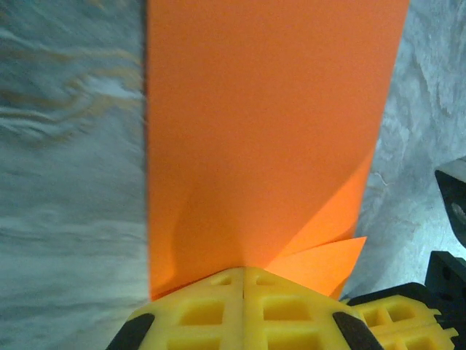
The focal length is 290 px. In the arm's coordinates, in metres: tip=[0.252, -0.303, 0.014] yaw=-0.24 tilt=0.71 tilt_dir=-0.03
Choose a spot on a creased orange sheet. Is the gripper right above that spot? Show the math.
Creased orange sheet: pixel (267, 91)
Spot straight below the gripper: (237, 280)
Error right in the image ≈ 0.010 m
Error up in the image ≈ 0.060 m
Image right, in the arm's axes = (cos(yaw), sin(yaw)) = (cos(-0.24), sin(-0.24)) = (0.971, -0.238)
Image up, in the arm's axes = (-sin(yaw), cos(yaw)) = (0.238, 0.971)
Move = error right × image right + error up × image up = 0.010 × (0.971, -0.238) + 0.060 × (0.238, 0.971) = (0.024, 0.056) m
Goal = tip + move = (0.252, -0.303) + (0.024, 0.056) = (0.276, -0.247) m
Length of the move = √(0.024² + 0.056²) = 0.061 m
Lined up (within 0.02 m)? 0.061 ≥ 0.02, so no
